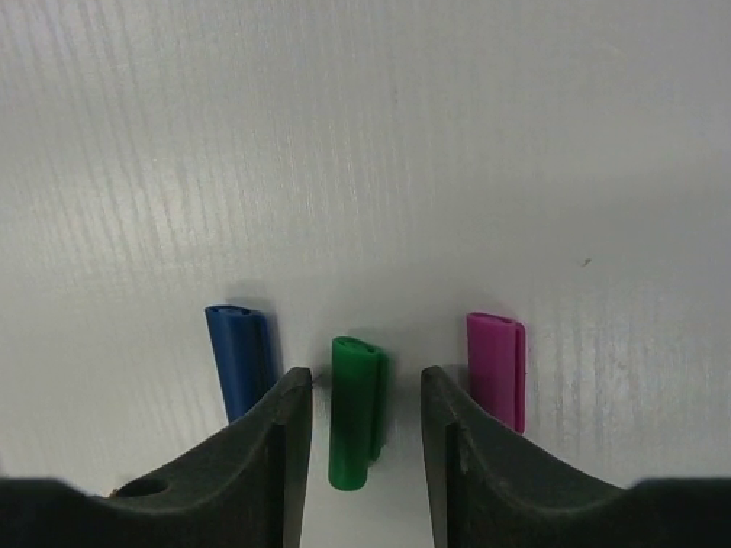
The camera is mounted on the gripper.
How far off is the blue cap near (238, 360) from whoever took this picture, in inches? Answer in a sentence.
The distance from the camera to the blue cap near (238, 360) is 5.7 inches.
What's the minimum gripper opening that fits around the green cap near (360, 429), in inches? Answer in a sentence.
The green cap near (360, 429) is roughly 0.6 inches across.
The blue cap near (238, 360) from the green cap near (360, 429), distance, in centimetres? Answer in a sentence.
As the crow flies, the blue cap near (238, 360) to the green cap near (360, 429) is 3.6 centimetres.
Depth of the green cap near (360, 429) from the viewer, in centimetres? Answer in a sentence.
The green cap near (360, 429) has a depth from the camera of 15.0 centimetres.
